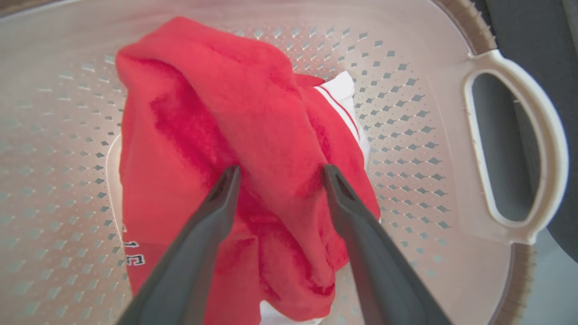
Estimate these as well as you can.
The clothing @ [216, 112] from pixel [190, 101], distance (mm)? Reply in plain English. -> They're about 18 mm apart.
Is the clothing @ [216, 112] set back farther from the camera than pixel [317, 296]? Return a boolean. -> false
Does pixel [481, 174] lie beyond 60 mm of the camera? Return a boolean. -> true
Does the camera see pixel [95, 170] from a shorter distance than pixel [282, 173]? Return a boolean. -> false
